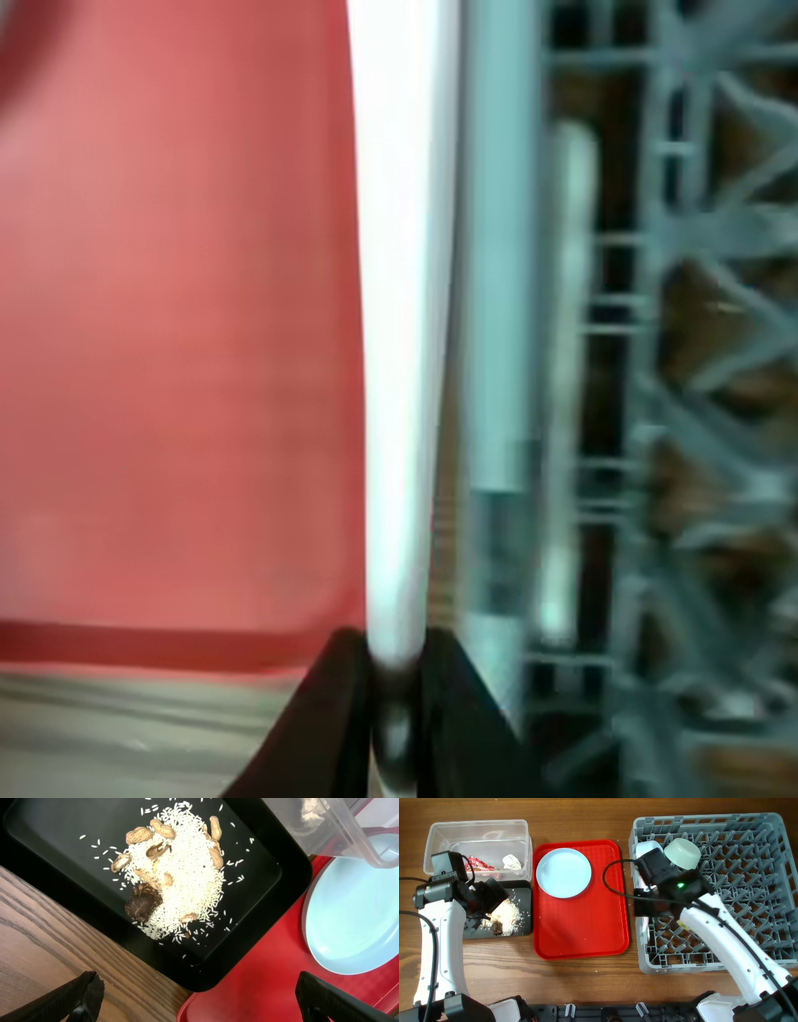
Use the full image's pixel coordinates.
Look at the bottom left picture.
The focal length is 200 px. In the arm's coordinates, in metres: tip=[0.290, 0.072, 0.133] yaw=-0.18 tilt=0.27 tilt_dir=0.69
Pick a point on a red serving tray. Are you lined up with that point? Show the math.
Red serving tray: pixel (268, 985)
Going straight down, the gripper lands at: (178, 910)
Error right in the picture ≈ 0.126 m
Error up in the picture ≈ -0.116 m
Picture right, in the arm's axes = (cos(yaw), sin(yaw)) = (cos(-0.18), sin(-0.18)) = (0.984, -0.179)
Picture up, in the arm's axes = (-sin(yaw), cos(yaw)) = (0.179, 0.984)
Move = error right × picture right + error up × picture up = 0.126 × (0.984, -0.179) + (-0.116) × (0.179, 0.984) = (0.103, -0.137) m
New position = tip + move = (0.290, 0.072) + (0.103, -0.137) = (0.393, -0.065) m
Distance to move = √(0.103² + (-0.137)²) = 0.171 m
Lined up (within 0.02 m)? 0.171 ≥ 0.02, so no
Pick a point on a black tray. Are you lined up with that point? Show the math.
Black tray: pixel (57, 835)
Going straight down, the gripper lands at: (178, 910)
Error right in the picture ≈ -0.114 m
Error up in the picture ≈ 0.078 m
Picture right, in the arm's axes = (cos(yaw), sin(yaw)) = (cos(-0.18), sin(-0.18)) = (0.984, -0.179)
Picture up, in the arm's axes = (-sin(yaw), cos(yaw)) = (0.179, 0.984)
Move = error right × picture right + error up × picture up = -0.114 × (0.984, -0.179) + 0.078 × (0.179, 0.984) = (-0.098, 0.097) m
New position = tip + move = (0.290, 0.072) + (-0.098, 0.097) = (0.192, 0.169) m
Distance to move = √((-0.098)² + 0.097²) = 0.138 m
Lined up (within 0.02 m)? 0.138 ≥ 0.02, so no
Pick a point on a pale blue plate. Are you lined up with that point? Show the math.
Pale blue plate: pixel (362, 916)
Going straight down, the gripper lands at: (178, 910)
Error right in the picture ≈ 0.254 m
Error up in the picture ≈ -0.019 m
Picture right, in the arm's axes = (cos(yaw), sin(yaw)) = (cos(-0.18), sin(-0.18)) = (0.984, -0.179)
Picture up, in the arm's axes = (-sin(yaw), cos(yaw)) = (0.179, 0.984)
Move = error right × picture right + error up × picture up = 0.254 × (0.984, -0.179) + (-0.019) × (0.179, 0.984) = (0.247, -0.064) m
New position = tip + move = (0.290, 0.072) + (0.247, -0.064) = (0.537, 0.008) m
Distance to move = √(0.247² + (-0.064)²) = 0.255 m
Lined up (within 0.02 m)? 0.255 ≥ 0.02, so no
